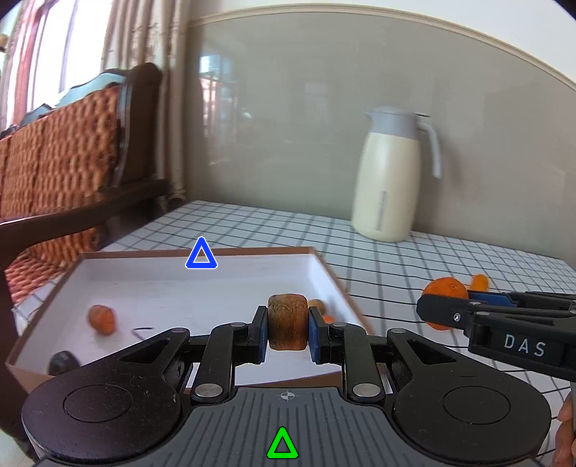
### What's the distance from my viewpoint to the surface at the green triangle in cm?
4.4

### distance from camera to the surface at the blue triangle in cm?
34.1

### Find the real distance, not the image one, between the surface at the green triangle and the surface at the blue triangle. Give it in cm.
31.9

